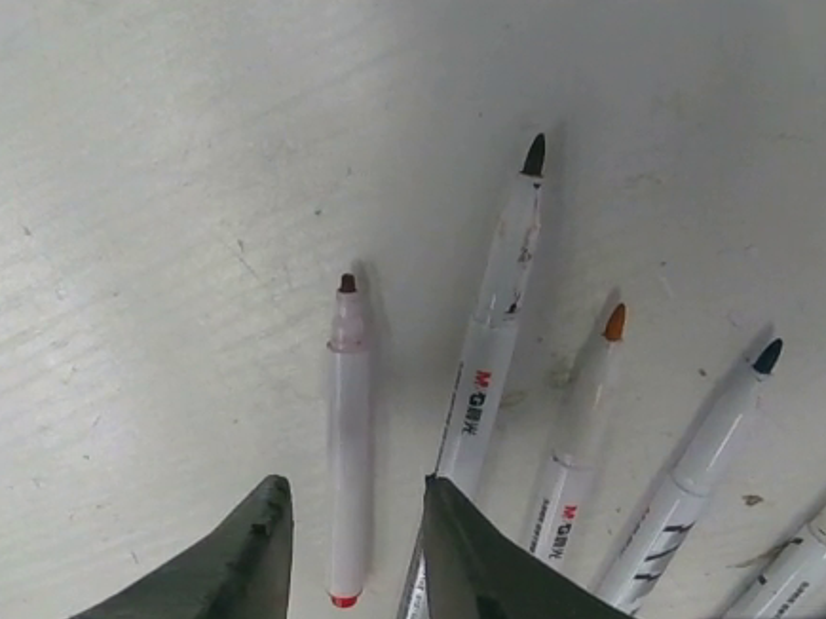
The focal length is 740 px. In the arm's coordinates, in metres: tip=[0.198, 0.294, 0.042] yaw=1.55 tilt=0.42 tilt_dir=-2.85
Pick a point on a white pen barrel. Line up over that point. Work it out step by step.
White pen barrel: at (352, 526)
Spot straight below the gripper: (373, 432)
Error right in the image ≈ -0.005 m
Error up in the image ≈ -0.026 m
Image right, in the arm's axes = (cos(yaw), sin(yaw)) = (cos(1.55), sin(1.55)) = (0.021, 1.000)
Image up, in the arm's axes = (-sin(yaw), cos(yaw)) = (-1.000, 0.021)
Move = error right * image right + error up * image up = -0.005 * (0.021, 1.000) + (-0.026) * (-1.000, 0.021) = (0.026, -0.006) m
New position = tip + move = (0.198, 0.294) + (0.026, -0.006) = (0.224, 0.288) m
Length of the move = sqrt(0.026^2 + (-0.006)^2) = 0.027 m
Lined up to begin with (within 0.02 m)? 0.027 >= 0.02, so no
